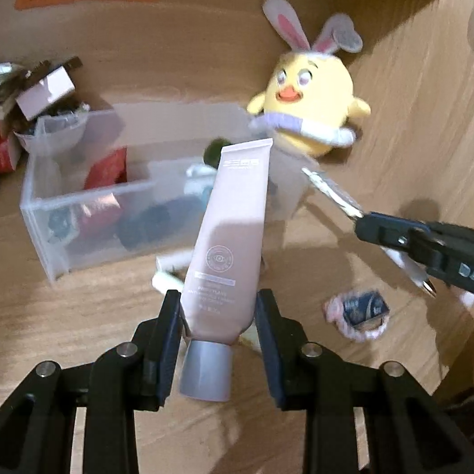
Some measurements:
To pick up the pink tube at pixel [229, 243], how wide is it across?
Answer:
Maybe 3.2 cm.
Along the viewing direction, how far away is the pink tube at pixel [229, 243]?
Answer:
The depth is 13.2 cm.
